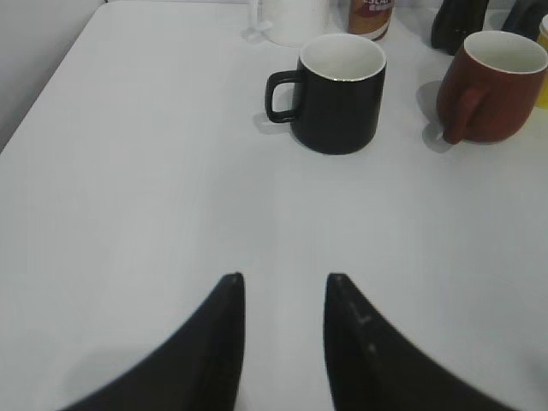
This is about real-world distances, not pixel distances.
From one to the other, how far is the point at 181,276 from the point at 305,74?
0.203m

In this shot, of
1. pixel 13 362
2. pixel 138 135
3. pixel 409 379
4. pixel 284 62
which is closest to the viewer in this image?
pixel 409 379

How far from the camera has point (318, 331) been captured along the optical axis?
298 mm

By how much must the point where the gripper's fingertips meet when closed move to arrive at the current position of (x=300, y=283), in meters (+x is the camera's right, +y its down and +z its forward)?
(0.018, 0.036, 0.203)

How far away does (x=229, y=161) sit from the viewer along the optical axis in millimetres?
413

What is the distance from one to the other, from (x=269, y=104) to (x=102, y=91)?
21.0cm

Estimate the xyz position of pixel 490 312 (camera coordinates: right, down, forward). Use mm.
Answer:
(157, 88, 309)

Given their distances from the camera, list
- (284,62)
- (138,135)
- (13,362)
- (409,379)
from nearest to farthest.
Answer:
(409,379), (13,362), (138,135), (284,62)

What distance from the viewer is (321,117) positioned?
39.0 centimetres

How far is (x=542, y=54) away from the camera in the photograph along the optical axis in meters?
0.396

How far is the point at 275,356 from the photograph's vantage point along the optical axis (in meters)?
0.286

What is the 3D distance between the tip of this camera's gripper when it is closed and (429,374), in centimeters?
5.4

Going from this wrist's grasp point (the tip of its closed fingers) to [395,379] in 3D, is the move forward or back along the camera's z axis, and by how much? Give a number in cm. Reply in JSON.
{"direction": "back", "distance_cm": 5.1}

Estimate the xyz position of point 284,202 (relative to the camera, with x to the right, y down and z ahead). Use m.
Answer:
(0.010, 0.010, 0.378)

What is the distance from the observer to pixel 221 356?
0.083 metres

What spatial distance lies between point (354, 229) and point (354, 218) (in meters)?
0.011

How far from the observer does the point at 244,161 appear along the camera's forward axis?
413mm

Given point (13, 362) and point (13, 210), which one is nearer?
point (13, 362)

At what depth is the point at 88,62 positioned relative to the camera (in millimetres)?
528

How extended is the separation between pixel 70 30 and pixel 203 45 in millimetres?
195

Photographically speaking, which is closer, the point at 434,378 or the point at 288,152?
the point at 434,378

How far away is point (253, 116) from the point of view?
46.1cm

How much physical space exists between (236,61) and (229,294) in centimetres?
47.8

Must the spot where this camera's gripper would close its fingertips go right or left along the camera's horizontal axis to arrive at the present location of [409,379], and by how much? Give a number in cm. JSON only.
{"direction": "right", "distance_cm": 1.9}

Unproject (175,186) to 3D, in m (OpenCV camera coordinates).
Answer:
(-0.091, -0.005, 0.390)

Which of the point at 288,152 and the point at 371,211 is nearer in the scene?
the point at 371,211

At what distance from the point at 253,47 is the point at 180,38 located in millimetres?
101
